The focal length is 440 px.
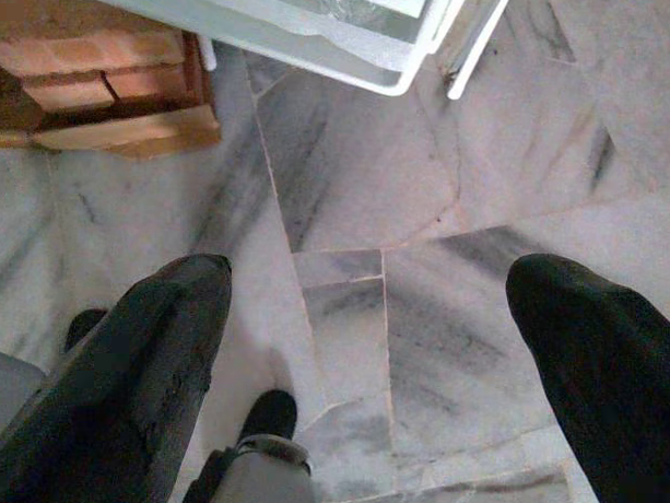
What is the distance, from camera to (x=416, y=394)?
677 millimetres

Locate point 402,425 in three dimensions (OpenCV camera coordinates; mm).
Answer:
(103, 266, 669)

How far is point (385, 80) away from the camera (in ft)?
1.26

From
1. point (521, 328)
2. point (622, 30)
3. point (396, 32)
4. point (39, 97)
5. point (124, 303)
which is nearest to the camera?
point (124, 303)

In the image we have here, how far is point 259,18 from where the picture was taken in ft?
1.21

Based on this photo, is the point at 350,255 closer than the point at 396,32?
No

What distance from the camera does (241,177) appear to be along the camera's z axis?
695mm

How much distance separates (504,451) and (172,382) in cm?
73.6

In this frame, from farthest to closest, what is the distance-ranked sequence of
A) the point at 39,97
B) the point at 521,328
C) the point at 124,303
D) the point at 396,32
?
1. the point at 39,97
2. the point at 396,32
3. the point at 521,328
4. the point at 124,303

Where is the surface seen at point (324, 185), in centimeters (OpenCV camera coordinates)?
(-1.8, -10.5, 70.7)

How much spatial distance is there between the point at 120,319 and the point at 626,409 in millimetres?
76

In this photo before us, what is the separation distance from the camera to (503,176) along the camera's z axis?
0.74 metres

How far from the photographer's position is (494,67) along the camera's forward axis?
772mm

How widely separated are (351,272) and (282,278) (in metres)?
0.11

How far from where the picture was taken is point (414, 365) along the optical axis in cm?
68.3

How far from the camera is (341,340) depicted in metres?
0.68

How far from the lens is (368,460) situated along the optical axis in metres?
0.66

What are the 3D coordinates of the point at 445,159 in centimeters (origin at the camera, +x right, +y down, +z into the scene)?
(18.6, -15.5, 73.4)

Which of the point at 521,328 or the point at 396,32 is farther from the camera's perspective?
the point at 396,32

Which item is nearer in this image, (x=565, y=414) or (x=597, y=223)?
(x=565, y=414)

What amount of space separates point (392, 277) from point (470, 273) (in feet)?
0.42

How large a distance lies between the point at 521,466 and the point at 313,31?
680 millimetres

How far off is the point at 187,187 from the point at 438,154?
41.3 centimetres
